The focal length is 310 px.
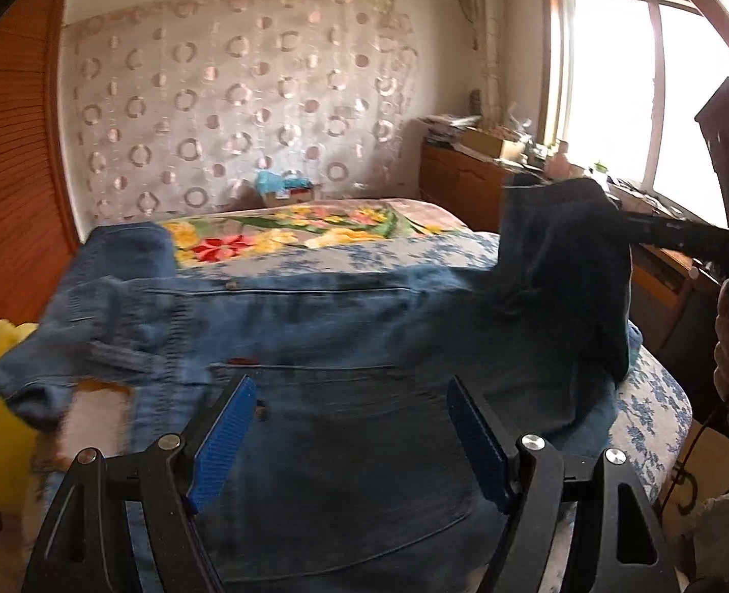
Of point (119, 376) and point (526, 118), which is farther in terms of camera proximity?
point (526, 118)

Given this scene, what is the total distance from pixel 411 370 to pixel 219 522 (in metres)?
0.163

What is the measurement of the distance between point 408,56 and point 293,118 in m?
0.873

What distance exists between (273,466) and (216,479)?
0.299ft

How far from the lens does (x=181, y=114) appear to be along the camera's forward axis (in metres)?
1.324

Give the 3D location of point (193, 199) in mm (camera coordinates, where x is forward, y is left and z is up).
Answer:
(1626, 1013, 584)

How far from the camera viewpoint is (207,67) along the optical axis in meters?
1.235

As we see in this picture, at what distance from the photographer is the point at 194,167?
1528 mm

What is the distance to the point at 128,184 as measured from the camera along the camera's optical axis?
1.389 meters

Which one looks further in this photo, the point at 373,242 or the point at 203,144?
the point at 203,144

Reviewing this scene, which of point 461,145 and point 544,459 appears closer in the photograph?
point 544,459

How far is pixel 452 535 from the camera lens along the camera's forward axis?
12.2cm

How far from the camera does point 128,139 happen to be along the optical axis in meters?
1.251

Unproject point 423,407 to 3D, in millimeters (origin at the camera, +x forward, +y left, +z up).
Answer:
(197, -40, -73)

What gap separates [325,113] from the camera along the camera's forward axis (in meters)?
1.653

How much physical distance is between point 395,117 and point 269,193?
37.27 inches

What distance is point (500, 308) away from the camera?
27.4cm

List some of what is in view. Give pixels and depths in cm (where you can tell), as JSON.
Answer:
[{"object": "wooden dresser", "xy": [460, 182], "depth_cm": 174.4}, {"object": "bed", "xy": [654, 406]}, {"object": "bright floral blanket", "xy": [282, 233], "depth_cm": 103.8}, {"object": "raised denim", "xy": [562, 254]}]
